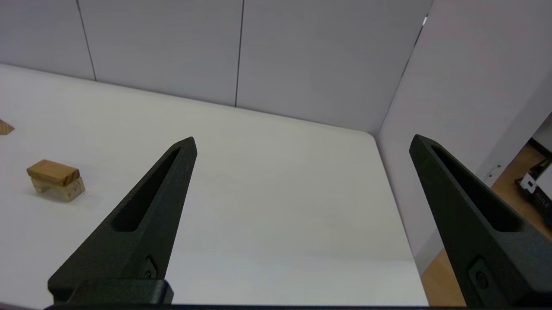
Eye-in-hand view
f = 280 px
Compare the depth of point (532, 199) and point (208, 177). Which is farther?

point (532, 199)

How far does point (290, 20) lie from the point of view of this shot?

23.0 in

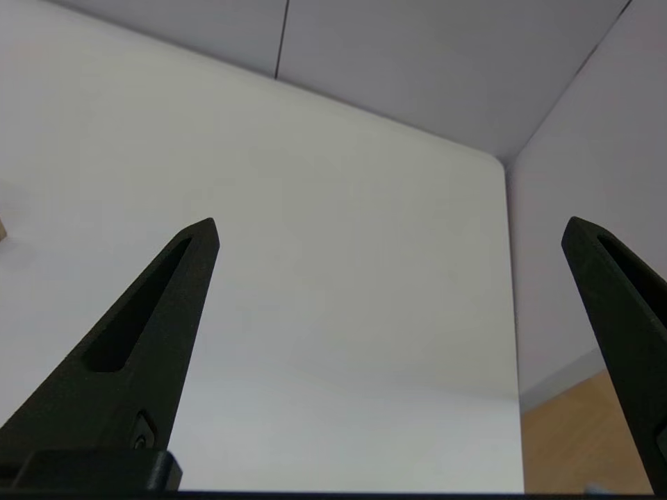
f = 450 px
Compare the depth of point (545, 61) and point (126, 413). Which is farther?

point (545, 61)

How far does point (458, 53) lie from the point of view of this shot?

22.3 in

